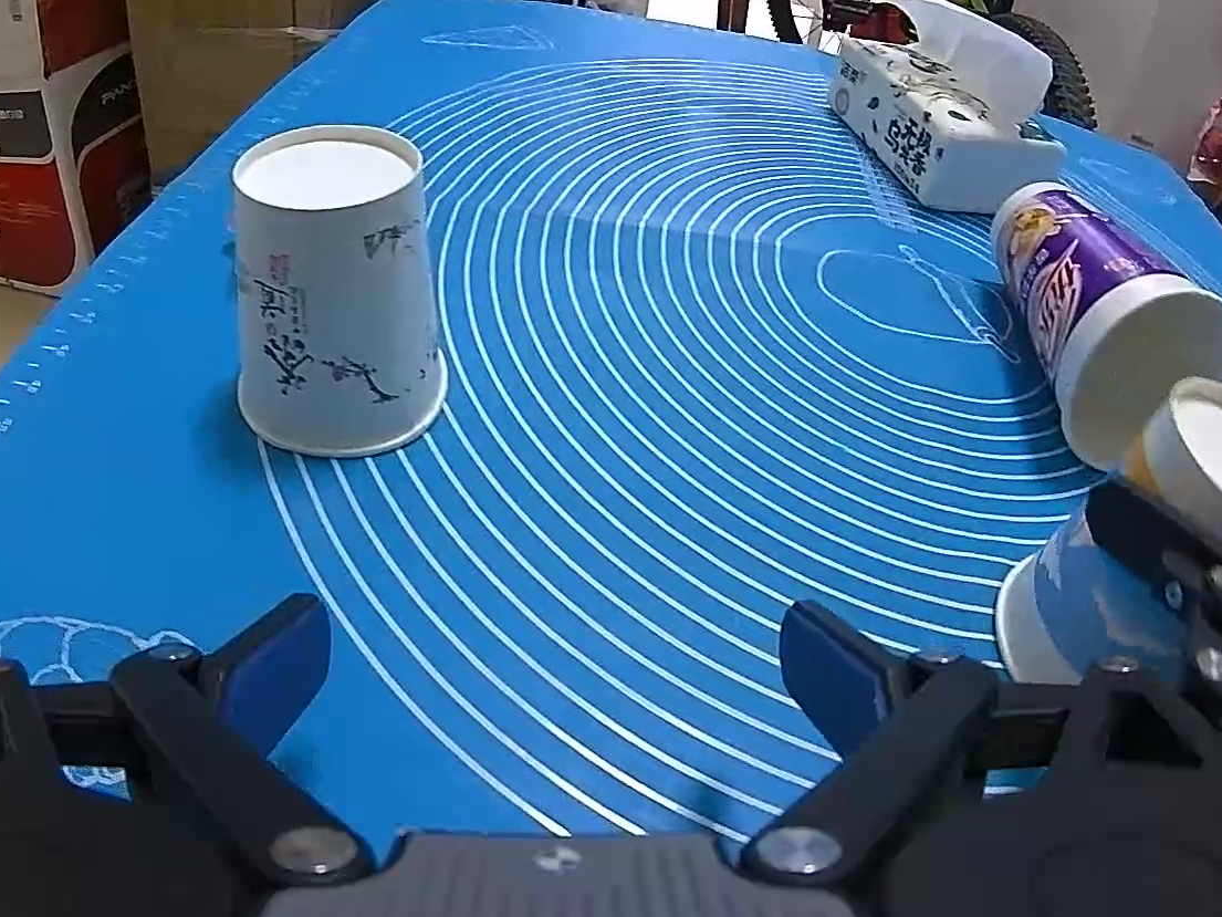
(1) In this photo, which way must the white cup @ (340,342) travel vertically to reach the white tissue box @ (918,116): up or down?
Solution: up
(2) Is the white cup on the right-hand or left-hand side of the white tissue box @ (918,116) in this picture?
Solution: left
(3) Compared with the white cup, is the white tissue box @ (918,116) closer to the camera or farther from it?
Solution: farther
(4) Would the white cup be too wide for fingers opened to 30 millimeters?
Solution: yep
